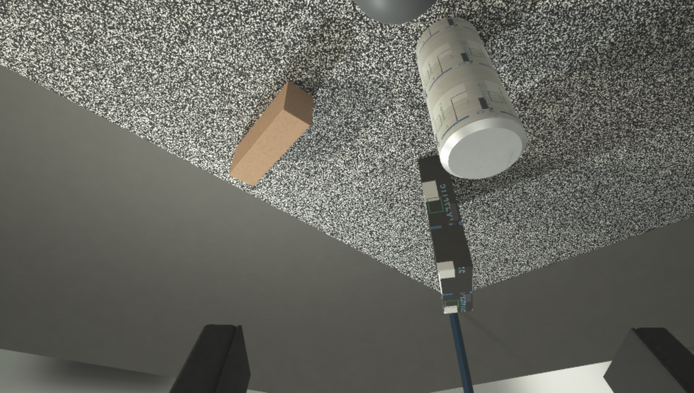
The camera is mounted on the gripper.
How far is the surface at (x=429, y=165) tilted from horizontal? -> around 90°
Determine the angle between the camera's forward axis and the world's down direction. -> around 51°
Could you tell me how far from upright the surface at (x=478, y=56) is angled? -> around 0°
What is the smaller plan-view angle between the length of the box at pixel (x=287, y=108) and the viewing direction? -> around 40°
